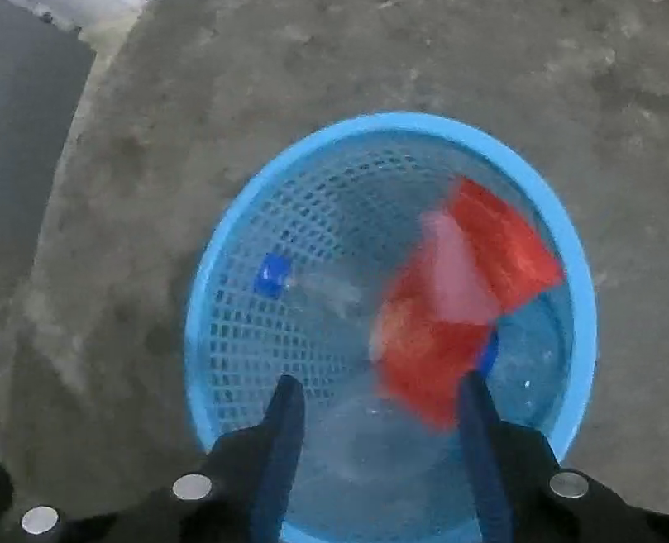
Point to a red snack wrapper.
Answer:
[451,302]

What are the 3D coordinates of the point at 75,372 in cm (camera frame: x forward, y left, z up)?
(84.8, 49.2, -18.8)

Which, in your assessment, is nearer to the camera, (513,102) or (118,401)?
(513,102)

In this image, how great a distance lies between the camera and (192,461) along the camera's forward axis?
653 mm

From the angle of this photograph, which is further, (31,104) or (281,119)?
(31,104)

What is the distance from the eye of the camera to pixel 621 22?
0.448m

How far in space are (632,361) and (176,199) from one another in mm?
678

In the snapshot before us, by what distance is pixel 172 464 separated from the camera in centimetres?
67.0

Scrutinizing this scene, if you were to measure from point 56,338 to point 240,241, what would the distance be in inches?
28.80

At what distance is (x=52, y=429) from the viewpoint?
2.840 ft

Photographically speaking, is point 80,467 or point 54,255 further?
point 54,255

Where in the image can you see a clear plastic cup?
(370, 451)

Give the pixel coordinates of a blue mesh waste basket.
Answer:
(237,253)

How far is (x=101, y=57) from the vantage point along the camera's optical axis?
42.05 inches

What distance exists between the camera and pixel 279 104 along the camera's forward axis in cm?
69.2

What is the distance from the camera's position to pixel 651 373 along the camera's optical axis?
0.381 m

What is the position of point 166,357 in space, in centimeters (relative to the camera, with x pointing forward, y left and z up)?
(71.8, 25.3, -12.8)

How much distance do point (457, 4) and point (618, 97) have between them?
0.249 meters

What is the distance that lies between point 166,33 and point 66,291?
0.566 m

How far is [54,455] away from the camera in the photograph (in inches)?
33.36
